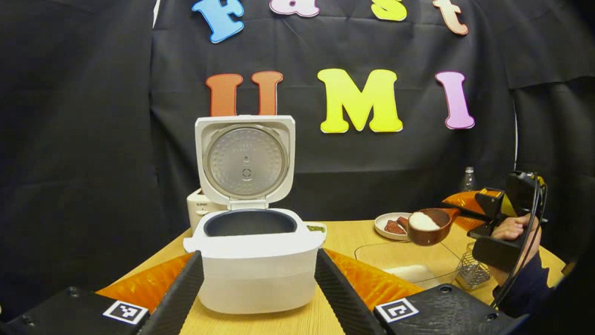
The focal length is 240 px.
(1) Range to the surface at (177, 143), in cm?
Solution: about 87.8 cm
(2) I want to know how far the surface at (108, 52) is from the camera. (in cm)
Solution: about 58.0 cm
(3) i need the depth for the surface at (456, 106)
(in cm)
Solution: about 84.3 cm
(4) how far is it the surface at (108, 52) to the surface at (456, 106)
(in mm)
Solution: about 1446 mm
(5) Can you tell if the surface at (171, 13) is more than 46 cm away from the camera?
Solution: yes
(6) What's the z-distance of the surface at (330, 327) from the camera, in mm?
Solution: about 311 mm
